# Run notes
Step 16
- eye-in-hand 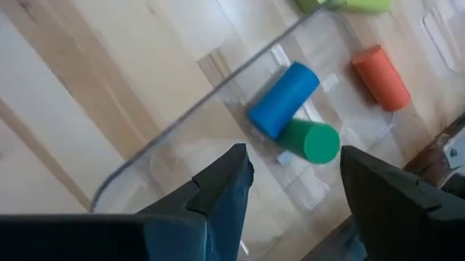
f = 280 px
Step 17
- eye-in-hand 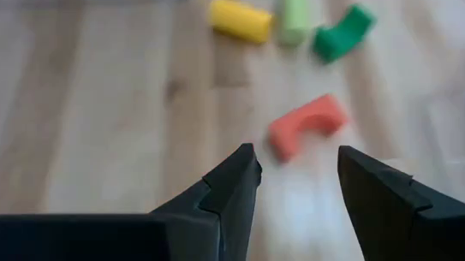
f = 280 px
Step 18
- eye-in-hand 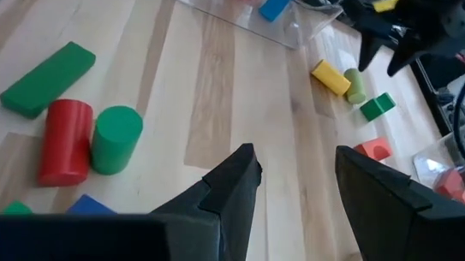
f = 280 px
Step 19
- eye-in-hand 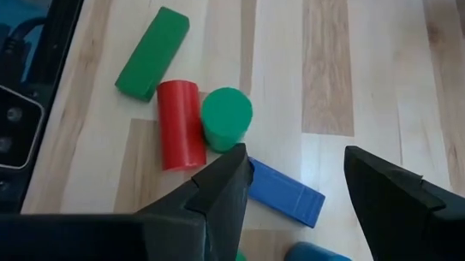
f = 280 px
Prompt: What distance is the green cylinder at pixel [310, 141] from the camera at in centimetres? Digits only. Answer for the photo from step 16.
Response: 19.6

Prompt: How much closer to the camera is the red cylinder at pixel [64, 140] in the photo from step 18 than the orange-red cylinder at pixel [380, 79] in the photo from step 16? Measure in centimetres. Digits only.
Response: 6.3

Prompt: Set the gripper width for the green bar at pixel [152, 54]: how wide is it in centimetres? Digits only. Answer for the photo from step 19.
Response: 2.6

